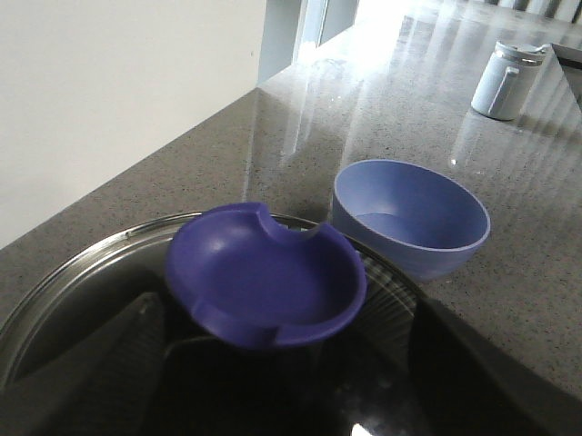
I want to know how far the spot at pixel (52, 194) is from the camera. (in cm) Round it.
~41 centimetres
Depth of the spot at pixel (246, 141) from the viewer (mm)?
~601 millimetres
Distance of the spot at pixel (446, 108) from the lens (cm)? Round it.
~84 centimetres
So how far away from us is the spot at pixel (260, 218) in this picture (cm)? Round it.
~16 centimetres
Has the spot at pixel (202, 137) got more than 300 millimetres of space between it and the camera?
yes
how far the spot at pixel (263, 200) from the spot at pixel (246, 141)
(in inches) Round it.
~5 inches
